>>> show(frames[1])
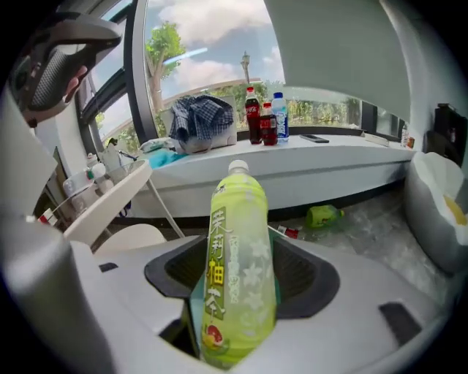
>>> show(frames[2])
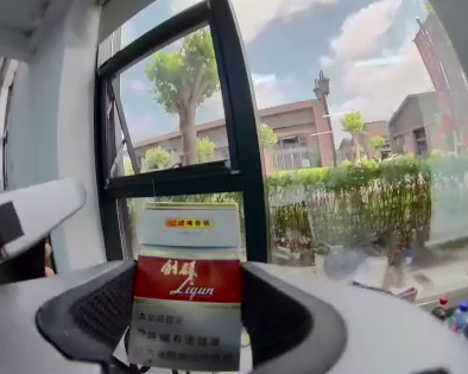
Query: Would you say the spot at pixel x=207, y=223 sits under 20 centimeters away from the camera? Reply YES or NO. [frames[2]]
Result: YES.
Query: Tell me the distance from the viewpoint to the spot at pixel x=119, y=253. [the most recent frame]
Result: I'd say 95.7 centimeters.
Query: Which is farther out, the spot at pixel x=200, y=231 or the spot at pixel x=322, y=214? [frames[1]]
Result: The spot at pixel x=200, y=231, by depth.
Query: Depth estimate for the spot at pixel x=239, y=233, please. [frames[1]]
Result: Around 7.8 centimeters.
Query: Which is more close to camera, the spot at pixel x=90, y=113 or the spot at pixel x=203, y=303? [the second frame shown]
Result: Going with the spot at pixel x=203, y=303.
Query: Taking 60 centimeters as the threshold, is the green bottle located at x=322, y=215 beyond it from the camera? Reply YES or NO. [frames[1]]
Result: NO.
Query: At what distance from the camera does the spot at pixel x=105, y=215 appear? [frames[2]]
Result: Maybe 88.5 centimeters.
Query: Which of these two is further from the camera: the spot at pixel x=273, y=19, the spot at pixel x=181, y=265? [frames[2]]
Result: The spot at pixel x=273, y=19 is deeper.
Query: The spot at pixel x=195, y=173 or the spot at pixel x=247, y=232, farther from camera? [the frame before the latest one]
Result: The spot at pixel x=195, y=173 is the more distant one.
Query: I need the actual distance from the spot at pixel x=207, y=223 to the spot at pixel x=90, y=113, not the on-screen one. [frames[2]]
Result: Just about 118.4 centimeters.
